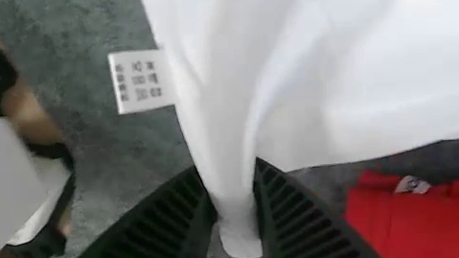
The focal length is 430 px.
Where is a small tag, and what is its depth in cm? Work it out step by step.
Pixel: (413, 185)
Edge pixels: (398, 184), (429, 184)
Apparent size = 429 - 398 = 31 px
Actual size ~ 1.2 cm
Distance = focal length * actual size / apparent size = 430 * 1.2 / 31 = 16.6 cm
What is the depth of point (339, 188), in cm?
19.0
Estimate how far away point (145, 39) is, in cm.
17.5
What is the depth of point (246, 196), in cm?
12.3
